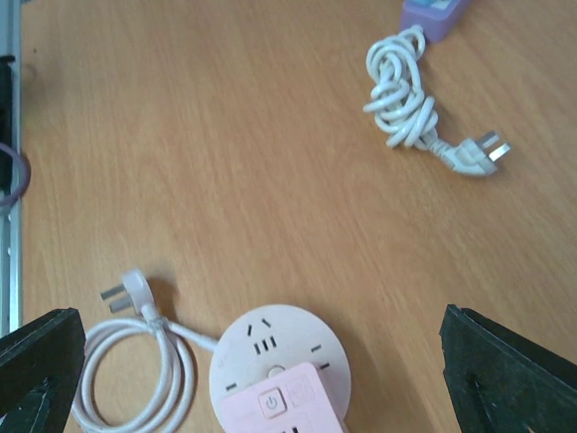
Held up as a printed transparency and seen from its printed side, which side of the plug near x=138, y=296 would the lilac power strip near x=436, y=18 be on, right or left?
Right.
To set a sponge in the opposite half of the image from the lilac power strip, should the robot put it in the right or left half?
Left.
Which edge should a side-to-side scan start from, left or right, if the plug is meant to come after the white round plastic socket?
Right.
